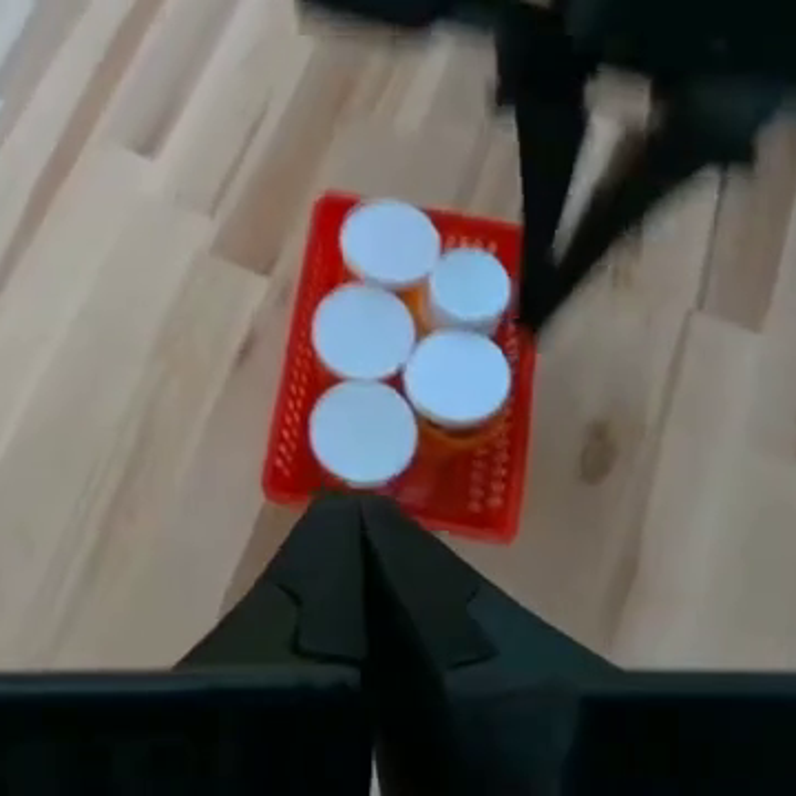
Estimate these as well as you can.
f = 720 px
Horizontal direction the red basket at x=463, y=494 must be moved in the image to align with the gripper: left.
Along the image's vertical axis, the pill bottle at x=469, y=284 is displaced from the red basket at x=463, y=494 in this direction: up.
To come in line with the gripper, the round white cap at x=390, y=239 has to travel across the image to the left.
With respect to the pill bottle at x=469, y=284, the fingertips show up on the left side of the frame.
Along the image's vertical axis, the round white cap at x=390, y=239 is displaced from the red basket at x=463, y=494 in this direction: up.
